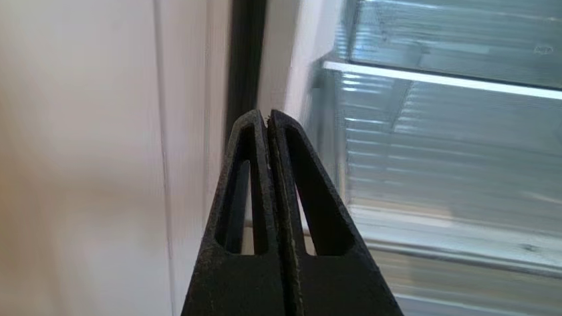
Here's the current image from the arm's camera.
Operator: Please report the distance between the lens and the spot at 286,101. Use centimetres. Number only.
Robot: 45.7
Operator: Less than 90 cm from the camera: is that where the spot at 307,33 is?
Robot: Yes.
Operator: How much distance separates the camera from the spot at 331,101 (centimetres)? Number only.
Robot: 48.4
